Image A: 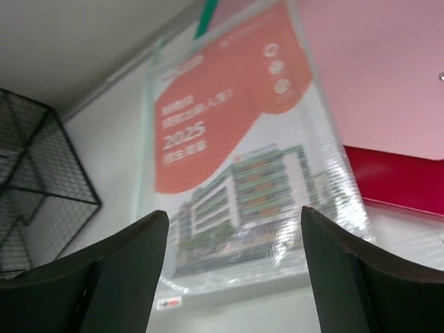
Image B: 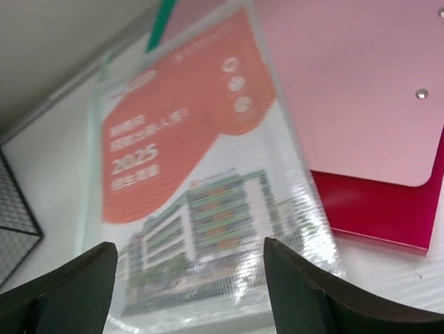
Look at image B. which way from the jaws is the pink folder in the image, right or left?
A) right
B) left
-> A
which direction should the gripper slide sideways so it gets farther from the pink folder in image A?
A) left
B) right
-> A
